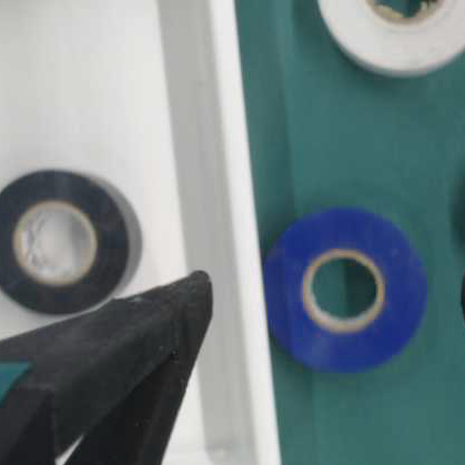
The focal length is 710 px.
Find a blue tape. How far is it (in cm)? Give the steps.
Location: (362, 232)
Edges: (339, 208), (352, 371)
Apparent size = √((352 − 339)² + (371 − 208)²) = 164 px
Physical size ≈ 7.4 cm
Depth = focal length × physical size ÷ apparent size = 710 × 7.4 ÷ 164 = 32.0 cm
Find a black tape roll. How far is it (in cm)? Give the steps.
Location: (58, 188)
Edges: (56, 171), (56, 313)
Apparent size = 313 − 171 = 142 px
Physical size ≈ 6.4 cm
Depth = focal length × physical size ÷ apparent size = 710 × 6.4 ÷ 142 = 32.0 cm
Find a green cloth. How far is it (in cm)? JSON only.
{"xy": [408, 150], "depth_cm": 32.8}
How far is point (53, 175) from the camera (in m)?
0.313
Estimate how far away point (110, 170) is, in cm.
33.4
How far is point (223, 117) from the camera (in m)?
0.289
